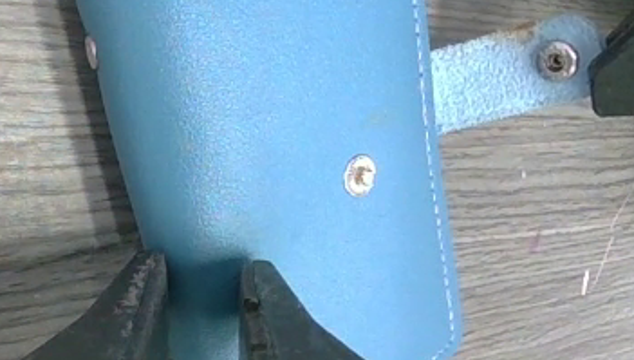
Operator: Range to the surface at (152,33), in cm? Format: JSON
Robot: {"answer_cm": 13.1}
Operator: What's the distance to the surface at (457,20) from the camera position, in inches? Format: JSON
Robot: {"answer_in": 8.8}
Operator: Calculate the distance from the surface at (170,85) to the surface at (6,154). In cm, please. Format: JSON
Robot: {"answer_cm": 3.3}
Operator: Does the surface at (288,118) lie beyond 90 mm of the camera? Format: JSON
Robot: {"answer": true}
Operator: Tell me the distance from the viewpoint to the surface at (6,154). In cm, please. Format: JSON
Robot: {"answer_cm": 13.5}
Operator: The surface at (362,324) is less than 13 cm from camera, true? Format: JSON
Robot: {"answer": false}
